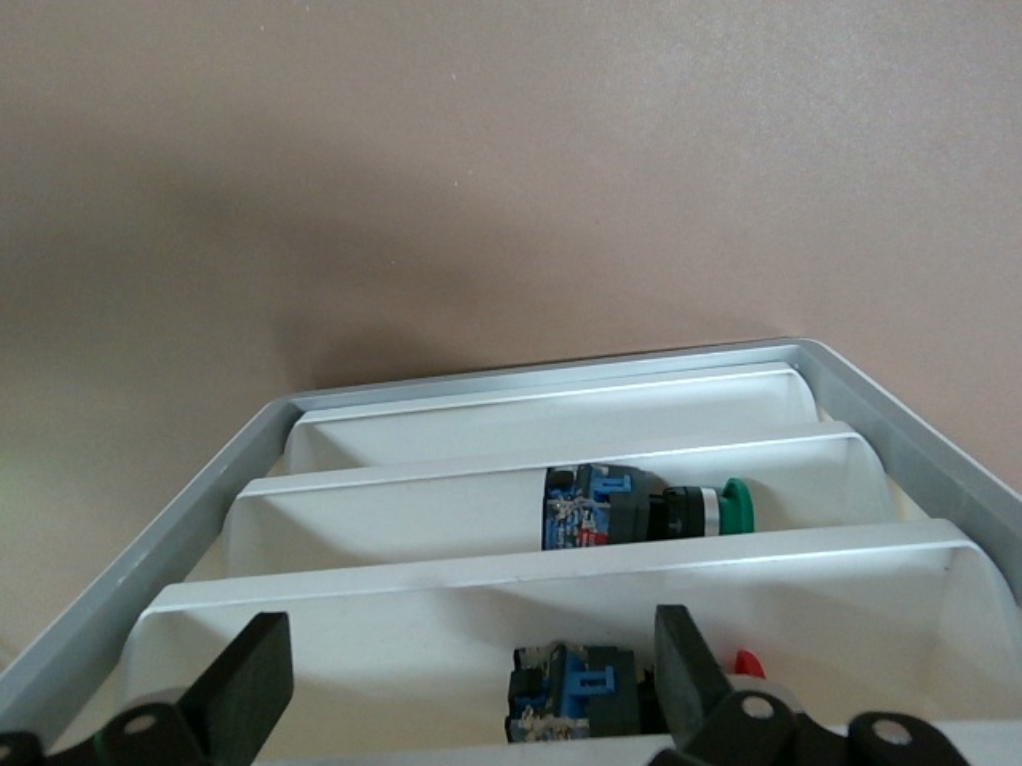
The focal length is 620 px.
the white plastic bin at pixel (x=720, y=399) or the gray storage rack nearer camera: The gray storage rack
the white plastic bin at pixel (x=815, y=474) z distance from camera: 23.6 centimeters
